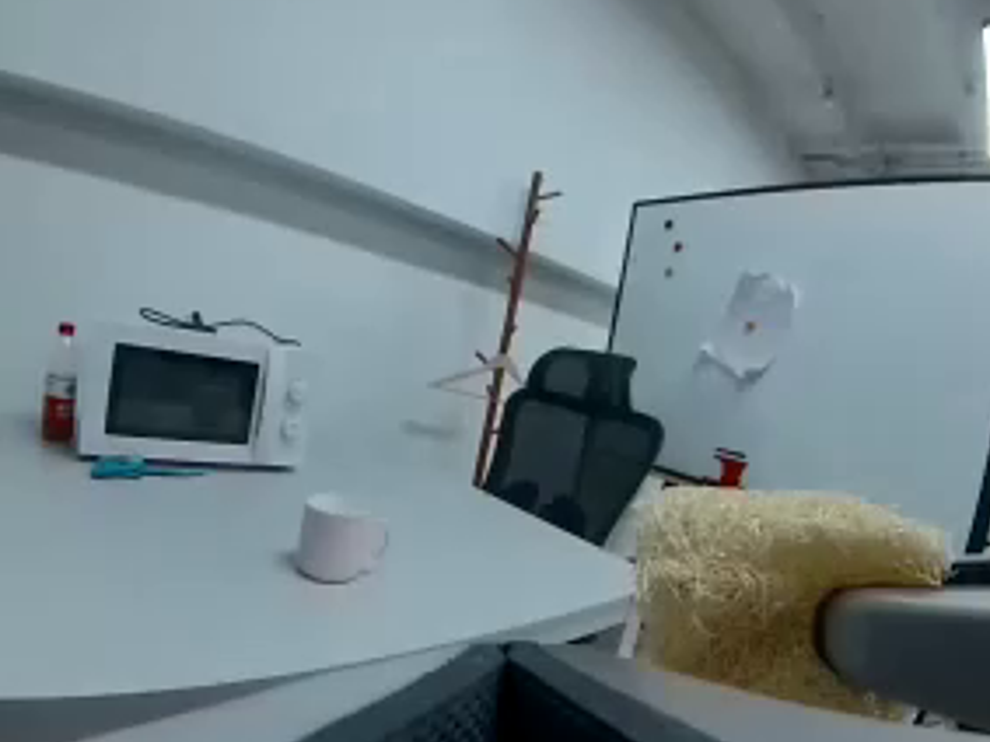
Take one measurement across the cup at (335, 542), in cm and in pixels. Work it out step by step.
True span ≈ 10.2 cm
Endpoints: (301, 526), (376, 563)
Span in the image = √((376 - 301)² + (563 - 526)²) = 84 px
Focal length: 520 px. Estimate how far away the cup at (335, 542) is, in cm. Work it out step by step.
Depth = focal length · true span / span in the image = 520 · 10.2 / 84 = 63.1 cm
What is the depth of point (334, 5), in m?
1.217
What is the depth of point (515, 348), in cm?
197.4
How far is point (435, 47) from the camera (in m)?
1.439
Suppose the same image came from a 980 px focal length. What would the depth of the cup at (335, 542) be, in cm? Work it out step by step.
Depth = focal length · true span / span in the image = 980 · 10.2 / 84 = 119.0 cm
